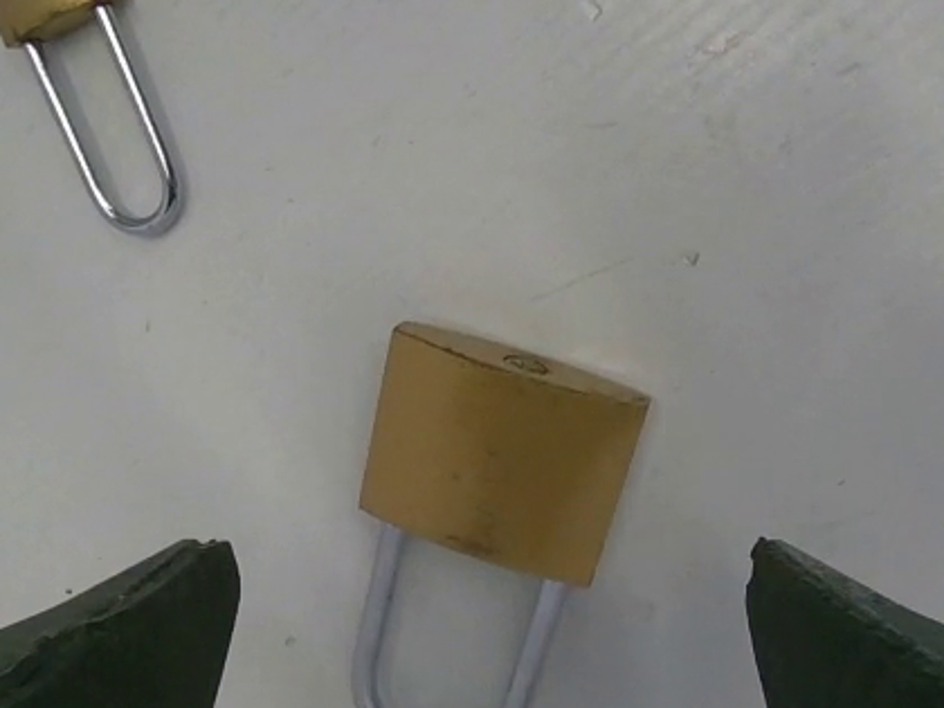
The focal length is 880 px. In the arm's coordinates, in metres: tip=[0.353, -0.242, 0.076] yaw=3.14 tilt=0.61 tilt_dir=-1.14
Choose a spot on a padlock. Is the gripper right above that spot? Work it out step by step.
Padlock: at (502, 448)
Spot straight below the gripper: (546, 480)
Gap right in the image ≈ -0.009 m
Gap up in the image ≈ 0.007 m
Image right, in the arm's axes = (cos(yaw), sin(yaw)) = (cos(3.14), sin(3.14)) = (-1.000, 0.002)
Image up, in the arm's axes = (-sin(yaw), cos(yaw)) = (-0.002, -1.000)
Move = gap right * image right + gap up * image up = -0.009 * (-1.000, 0.002) + 0.007 * (-0.002, -1.000) = (0.009, -0.007) m
Target = tip + move = (0.353, -0.242) + (0.009, -0.007) = (0.362, -0.249) m
Length of the move = sqrt(0.009^2 + (-0.007)^2) = 0.011 m
Lined up (within 0.02 m)? 0.011 < 0.02, so yes
